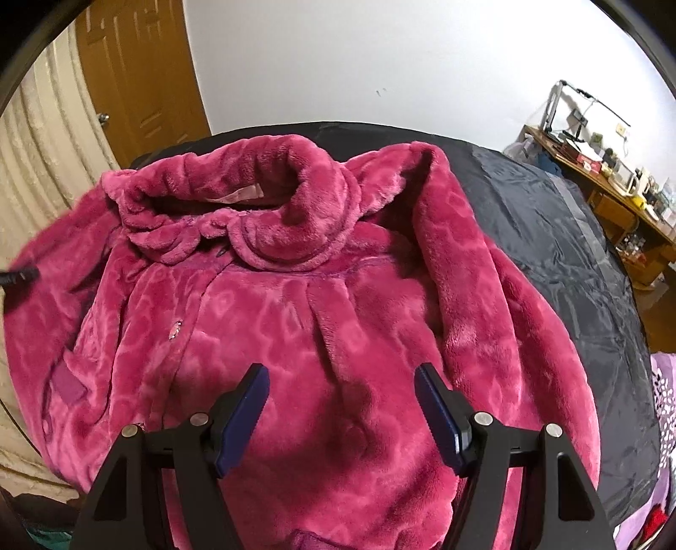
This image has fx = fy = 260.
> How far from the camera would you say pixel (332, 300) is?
21.9 centimetres.
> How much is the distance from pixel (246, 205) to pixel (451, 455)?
25.5 centimetres.
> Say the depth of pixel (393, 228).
25.7 centimetres.
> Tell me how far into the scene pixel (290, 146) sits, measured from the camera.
19.3 centimetres.
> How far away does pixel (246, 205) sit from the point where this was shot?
23.8 centimetres.
